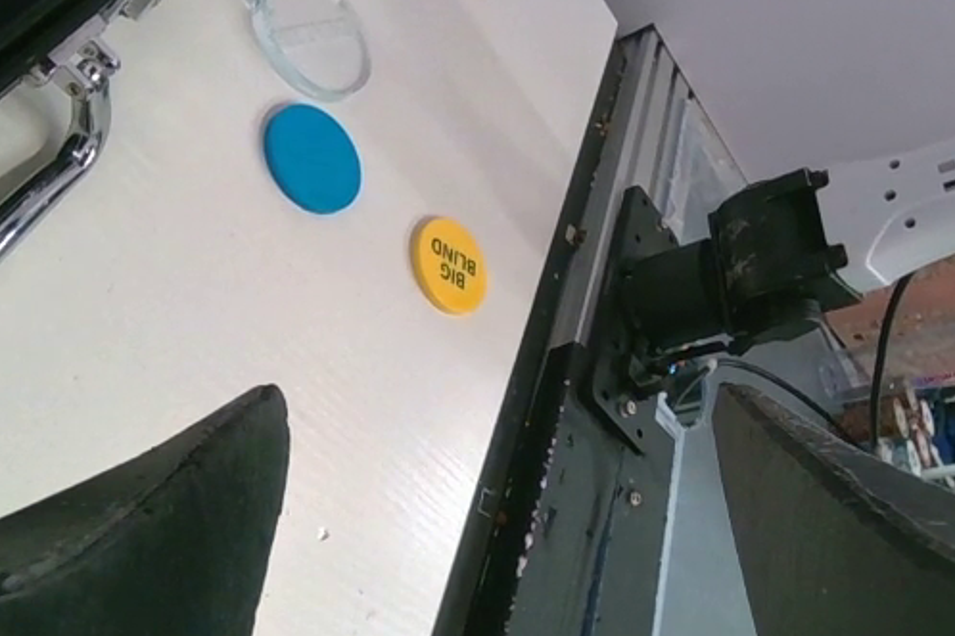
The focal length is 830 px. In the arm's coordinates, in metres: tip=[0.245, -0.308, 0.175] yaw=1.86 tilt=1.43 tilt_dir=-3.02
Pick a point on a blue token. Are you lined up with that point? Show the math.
Blue token: pixel (311, 156)
Where the gripper would land if lowered vertically: (69, 526)
Offset right in the picture ≈ 0.065 m
Offset up in the picture ≈ 0.172 m
Picture right, in the arm's axes = (cos(yaw), sin(yaw)) = (cos(1.86), sin(1.86)) = (-0.285, 0.958)
Picture up, in the arm's axes = (-sin(yaw), cos(yaw)) = (-0.958, -0.285)
Move = offset right * picture right + offset up * picture up = 0.065 * (-0.285, 0.958) + 0.172 * (-0.958, -0.285) = (-0.183, 0.013) m
New position = tip + move = (0.245, -0.308) + (-0.183, 0.013) = (0.062, -0.295) m
Distance to move = sqrt((-0.183)^2 + 0.013^2) = 0.183 m
Lined up (within 0.02 m)? 0.183 >= 0.02, so no
